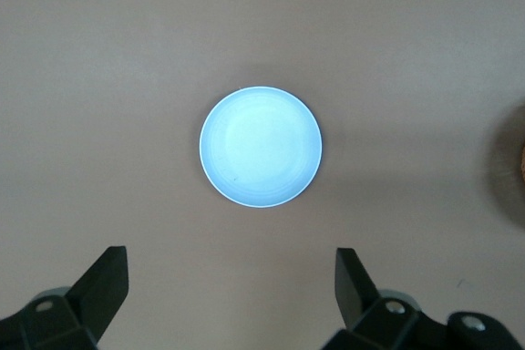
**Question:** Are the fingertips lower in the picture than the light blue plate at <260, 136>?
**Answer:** Yes

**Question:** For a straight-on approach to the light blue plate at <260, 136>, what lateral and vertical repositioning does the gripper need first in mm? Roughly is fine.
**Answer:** Right by 21 millimeters and up by 23 millimeters

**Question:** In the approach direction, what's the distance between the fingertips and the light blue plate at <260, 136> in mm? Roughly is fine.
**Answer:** Approximately 429 millimeters

